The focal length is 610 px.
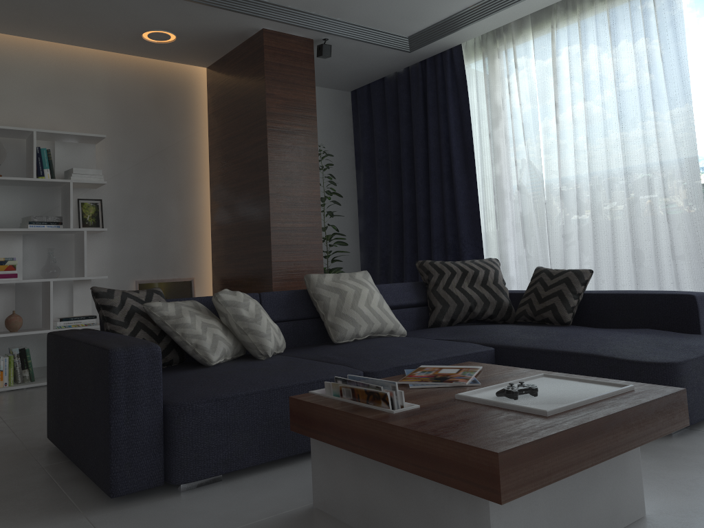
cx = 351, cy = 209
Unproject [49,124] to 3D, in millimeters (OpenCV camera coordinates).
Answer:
(-2344, -658, 4700)

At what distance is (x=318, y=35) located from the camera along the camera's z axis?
479cm

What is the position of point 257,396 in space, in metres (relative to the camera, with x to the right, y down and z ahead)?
(-0.34, 0.67, 2.19)

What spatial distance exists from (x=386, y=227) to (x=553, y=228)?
1.82 meters

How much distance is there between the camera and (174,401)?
2066mm

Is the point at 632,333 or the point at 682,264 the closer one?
the point at 632,333

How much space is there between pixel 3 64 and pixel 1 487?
3438 millimetres

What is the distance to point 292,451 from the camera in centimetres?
225

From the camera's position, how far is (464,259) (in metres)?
5.08

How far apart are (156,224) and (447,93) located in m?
2.73

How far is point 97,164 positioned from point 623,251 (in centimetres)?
401

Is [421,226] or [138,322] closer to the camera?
[138,322]

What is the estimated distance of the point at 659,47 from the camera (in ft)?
12.7

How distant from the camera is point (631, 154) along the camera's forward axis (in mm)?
4028

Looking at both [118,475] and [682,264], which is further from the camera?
[682,264]

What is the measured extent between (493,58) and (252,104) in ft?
6.61

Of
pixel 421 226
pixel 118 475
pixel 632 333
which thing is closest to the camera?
pixel 118 475

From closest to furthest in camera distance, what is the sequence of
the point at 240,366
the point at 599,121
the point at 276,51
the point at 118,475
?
the point at 118,475
the point at 240,366
the point at 599,121
the point at 276,51

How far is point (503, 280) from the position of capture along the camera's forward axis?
3.99m

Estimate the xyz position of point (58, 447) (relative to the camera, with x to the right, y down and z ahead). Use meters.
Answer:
(-1.22, 0.99, 2.52)

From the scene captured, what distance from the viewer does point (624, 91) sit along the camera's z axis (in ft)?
13.3

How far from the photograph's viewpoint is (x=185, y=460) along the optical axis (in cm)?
201

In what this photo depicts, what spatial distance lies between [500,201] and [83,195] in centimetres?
331
